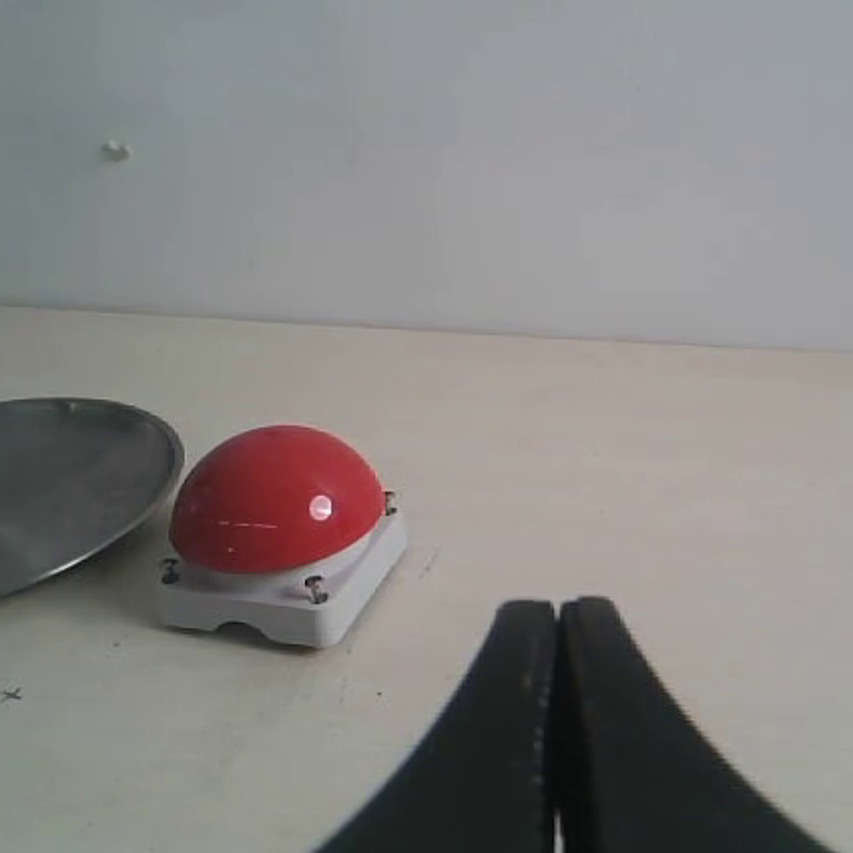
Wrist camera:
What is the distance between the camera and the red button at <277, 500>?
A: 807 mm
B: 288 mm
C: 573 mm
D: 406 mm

D: 406 mm

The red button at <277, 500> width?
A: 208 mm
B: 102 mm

B: 102 mm

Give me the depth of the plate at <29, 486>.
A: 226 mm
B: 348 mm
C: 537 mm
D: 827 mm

C: 537 mm

